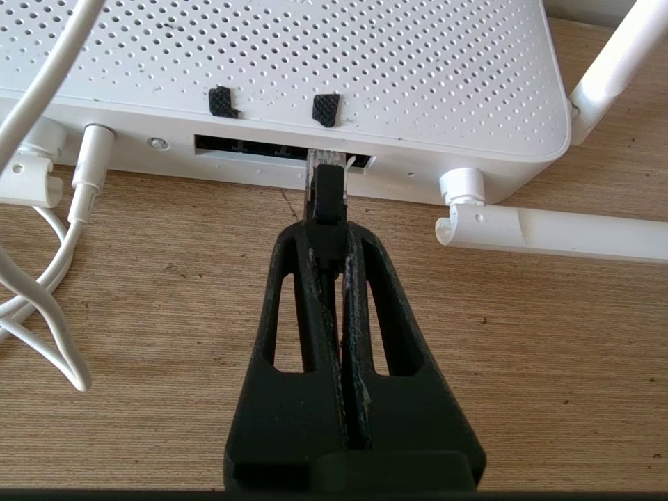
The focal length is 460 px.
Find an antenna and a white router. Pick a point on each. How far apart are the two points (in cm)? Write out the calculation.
Antenna: at (607, 77), depth ≈ 15.2 cm
White router: at (201, 75), depth ≈ 13.3 cm
Gap in the image plane ≈ 13.4 cm
Depth gap = 15.2 − 13.3 = 1.9 cm
Total distance = √(gap in the image plane² + depth gap²) = √(13.4² + 1.9²) = 13.5 cm
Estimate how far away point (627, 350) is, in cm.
16.3
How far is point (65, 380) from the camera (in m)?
0.131
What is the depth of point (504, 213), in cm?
14.2
